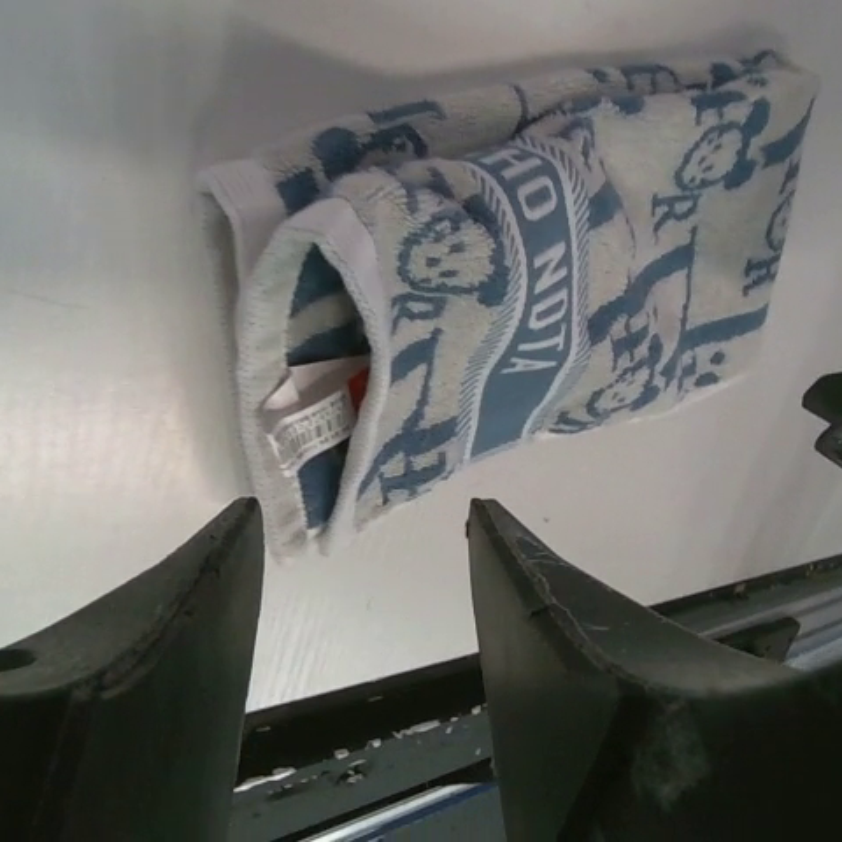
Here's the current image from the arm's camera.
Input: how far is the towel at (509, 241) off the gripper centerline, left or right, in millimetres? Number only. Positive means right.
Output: 38
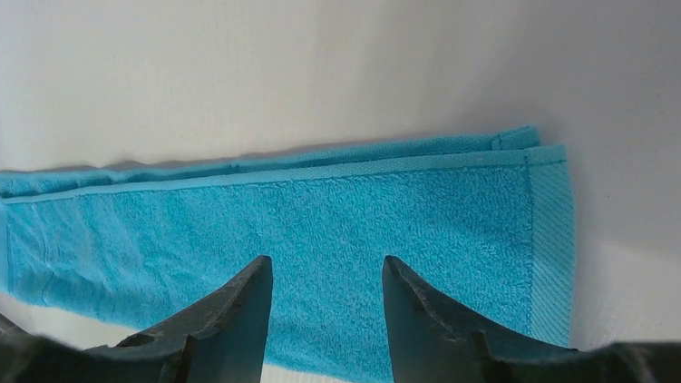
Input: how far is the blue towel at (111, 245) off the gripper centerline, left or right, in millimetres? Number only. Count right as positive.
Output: -163
